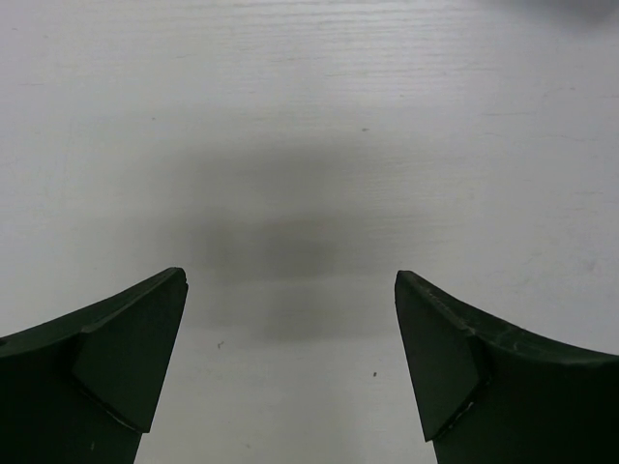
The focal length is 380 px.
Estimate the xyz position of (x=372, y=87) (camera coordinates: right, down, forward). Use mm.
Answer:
(37, -78, 199)

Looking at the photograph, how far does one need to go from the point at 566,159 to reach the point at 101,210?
27.3 centimetres

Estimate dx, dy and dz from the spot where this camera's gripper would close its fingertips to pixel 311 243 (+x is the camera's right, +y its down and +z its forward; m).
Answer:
(0.011, -0.012, 0.086)

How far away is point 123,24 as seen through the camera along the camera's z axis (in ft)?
0.616

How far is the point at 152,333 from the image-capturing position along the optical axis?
0.119 meters

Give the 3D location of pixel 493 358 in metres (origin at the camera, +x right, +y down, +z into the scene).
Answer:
(0.037, 0.023, 0.072)

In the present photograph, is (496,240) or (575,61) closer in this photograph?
(575,61)

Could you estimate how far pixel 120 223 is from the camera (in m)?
0.230

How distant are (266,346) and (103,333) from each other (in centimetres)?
18.5

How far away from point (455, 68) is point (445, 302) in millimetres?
144

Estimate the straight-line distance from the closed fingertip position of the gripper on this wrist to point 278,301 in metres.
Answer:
0.106

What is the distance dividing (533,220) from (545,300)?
6.1cm

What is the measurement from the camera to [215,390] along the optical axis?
0.928 ft

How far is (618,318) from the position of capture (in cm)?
25.7

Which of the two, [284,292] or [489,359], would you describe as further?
[284,292]

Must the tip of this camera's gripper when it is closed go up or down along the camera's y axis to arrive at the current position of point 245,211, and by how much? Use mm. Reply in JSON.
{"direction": "up", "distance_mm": 31}

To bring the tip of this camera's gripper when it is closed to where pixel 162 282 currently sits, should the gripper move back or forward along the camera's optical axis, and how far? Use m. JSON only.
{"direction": "back", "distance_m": 0.022}

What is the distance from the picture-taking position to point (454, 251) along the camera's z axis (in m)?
0.237

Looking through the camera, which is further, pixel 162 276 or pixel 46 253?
pixel 46 253

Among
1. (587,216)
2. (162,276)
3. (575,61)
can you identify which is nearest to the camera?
(162,276)

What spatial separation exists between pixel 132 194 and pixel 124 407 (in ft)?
0.491

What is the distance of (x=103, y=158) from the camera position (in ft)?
0.702

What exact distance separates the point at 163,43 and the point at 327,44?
83mm

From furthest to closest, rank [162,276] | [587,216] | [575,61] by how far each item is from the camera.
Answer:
1. [587,216]
2. [575,61]
3. [162,276]

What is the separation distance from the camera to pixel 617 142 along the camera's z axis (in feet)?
0.689

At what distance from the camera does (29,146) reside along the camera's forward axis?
0.211 metres

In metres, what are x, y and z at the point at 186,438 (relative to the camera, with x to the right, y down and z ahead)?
(-0.094, 0.164, 0.304)
